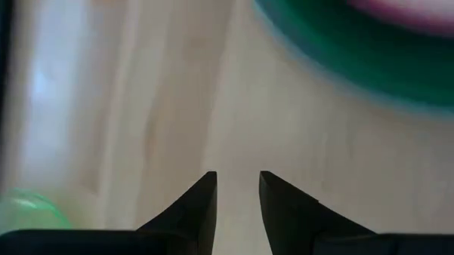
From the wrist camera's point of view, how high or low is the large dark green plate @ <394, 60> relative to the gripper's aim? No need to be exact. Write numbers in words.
Up: five centimetres
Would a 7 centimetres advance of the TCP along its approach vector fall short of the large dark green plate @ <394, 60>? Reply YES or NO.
NO
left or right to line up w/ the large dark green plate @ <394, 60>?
Right
